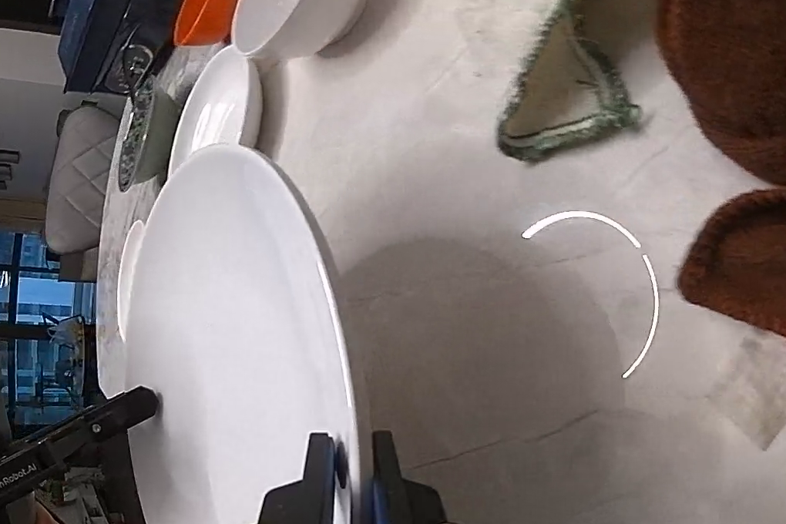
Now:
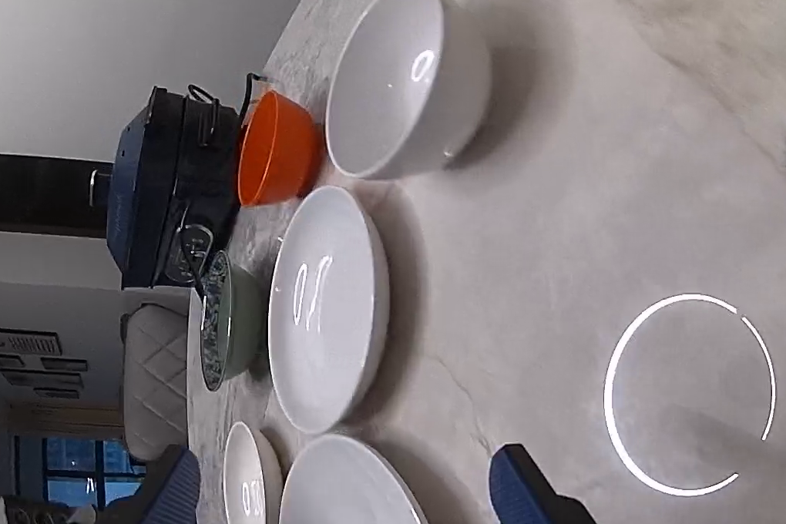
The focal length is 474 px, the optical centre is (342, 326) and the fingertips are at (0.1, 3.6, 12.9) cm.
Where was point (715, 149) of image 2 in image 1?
[470, 100]
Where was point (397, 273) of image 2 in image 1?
[265, 125]
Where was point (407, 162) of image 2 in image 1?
[281, 51]
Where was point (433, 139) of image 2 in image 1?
[304, 37]
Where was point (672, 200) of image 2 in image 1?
[431, 126]
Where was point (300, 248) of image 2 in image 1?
[206, 92]
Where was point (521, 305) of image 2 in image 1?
[327, 168]
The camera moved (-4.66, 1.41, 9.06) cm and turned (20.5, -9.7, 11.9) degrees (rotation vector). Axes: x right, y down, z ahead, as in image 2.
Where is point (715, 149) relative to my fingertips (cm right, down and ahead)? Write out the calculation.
In image 1: (470, 100)
Lens distortion: too large to triangulate
Depth ≈ 11.0 cm
Right of the camera ≈ 12.1 cm
Down from the camera ≈ -5.8 cm
Offset = (right, down, depth) − fingertips = (12.1, -5.8, 11.0) − (0.1, 3.6, 12.9) = (12.0, -9.4, -1.9) cm
If I closed now, would that point be between the fingertips? no
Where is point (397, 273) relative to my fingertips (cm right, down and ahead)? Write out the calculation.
In image 1: (265, 125)
Lens distortion: too large to triangulate
Depth ≈ 27.8 cm
Right of the camera = (x − centre x) × depth ÷ focal length = (397 − 342) × 27.8 ÷ 474 = 3.2 cm
Down from the camera = (y − centre y) × depth ÷ focal length = (273 − 326) × 27.8 ÷ 474 = -3.1 cm
Offset = (right, down, depth) − fingertips = (3.2, -3.1, 27.8) − (0.1, 3.6, 12.9) = (3.1, -6.7, 14.9) cm
If I closed now, would that point be between the fingertips? no
